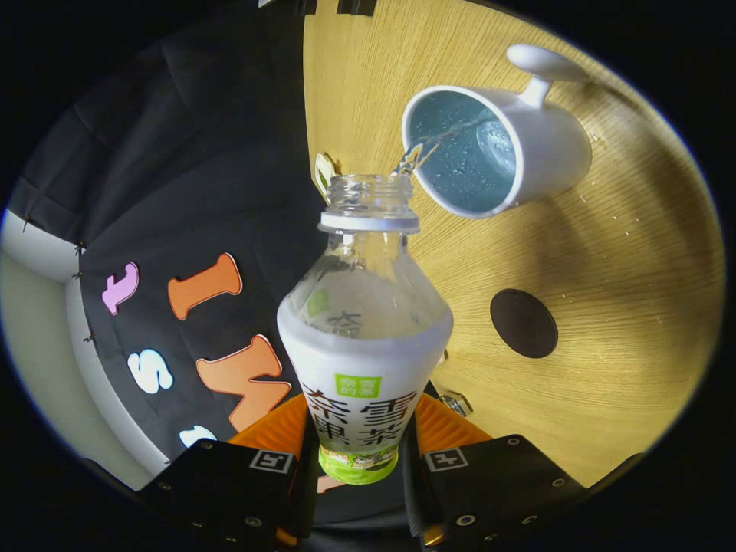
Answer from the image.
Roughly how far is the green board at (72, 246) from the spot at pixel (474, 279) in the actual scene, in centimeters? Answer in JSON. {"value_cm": null}
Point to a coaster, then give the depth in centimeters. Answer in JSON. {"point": [523, 323], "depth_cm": 27.7}
